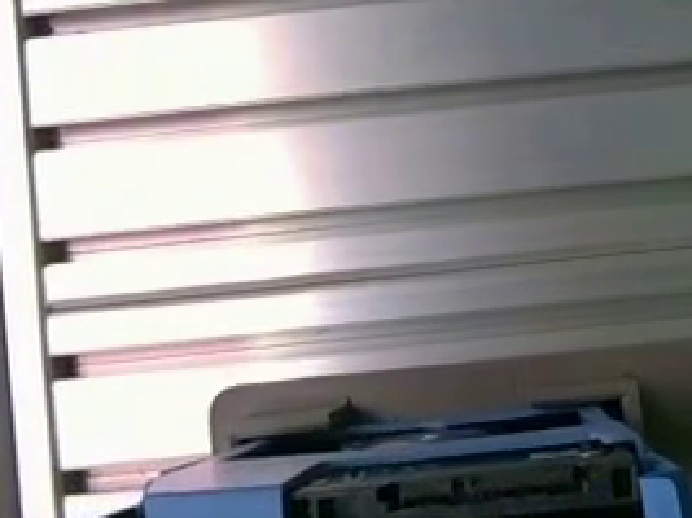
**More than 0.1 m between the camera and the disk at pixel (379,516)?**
Yes

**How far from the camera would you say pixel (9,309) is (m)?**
0.374 m

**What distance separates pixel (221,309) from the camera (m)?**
0.363 m

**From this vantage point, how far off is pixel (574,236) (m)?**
0.345 m

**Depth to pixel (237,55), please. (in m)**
0.367 m

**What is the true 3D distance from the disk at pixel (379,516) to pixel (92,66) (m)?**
0.234 m

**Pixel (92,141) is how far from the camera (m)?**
0.376 m

